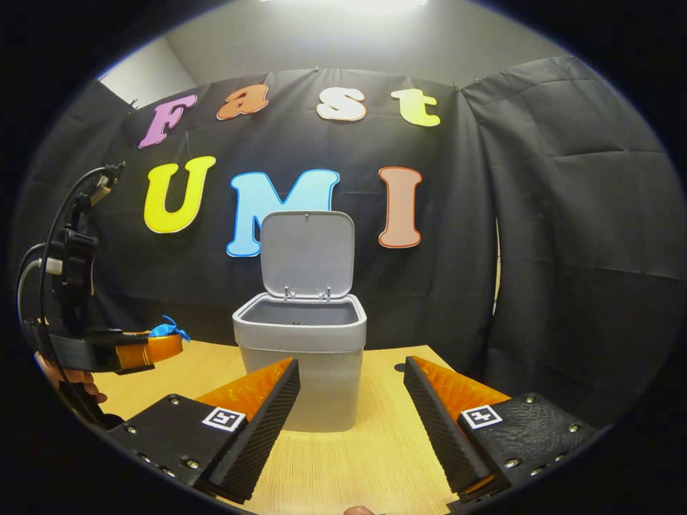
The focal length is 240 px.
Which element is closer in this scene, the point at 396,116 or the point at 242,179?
the point at 242,179

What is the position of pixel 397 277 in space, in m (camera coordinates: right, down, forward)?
(0.183, 0.075, 0.750)

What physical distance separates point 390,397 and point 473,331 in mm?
470

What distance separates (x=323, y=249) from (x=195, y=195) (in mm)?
506

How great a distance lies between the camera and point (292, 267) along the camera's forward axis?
1.512ft

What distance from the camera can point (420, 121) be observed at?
70.1 centimetres

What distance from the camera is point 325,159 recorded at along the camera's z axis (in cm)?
66.5

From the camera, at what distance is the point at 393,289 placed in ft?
2.470

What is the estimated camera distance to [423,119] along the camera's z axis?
2.304 feet

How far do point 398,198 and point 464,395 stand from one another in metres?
0.696

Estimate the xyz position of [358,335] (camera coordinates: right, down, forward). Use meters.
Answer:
(0.021, 0.124, 0.304)

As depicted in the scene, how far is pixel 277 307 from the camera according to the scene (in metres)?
0.466

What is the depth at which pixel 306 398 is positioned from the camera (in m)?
0.302

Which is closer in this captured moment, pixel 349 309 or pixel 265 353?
pixel 265 353

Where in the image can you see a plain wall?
[356,43]

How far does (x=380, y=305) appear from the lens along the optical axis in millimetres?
752

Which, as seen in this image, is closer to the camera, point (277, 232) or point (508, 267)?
point (277, 232)

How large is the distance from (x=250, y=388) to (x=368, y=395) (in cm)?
47.4
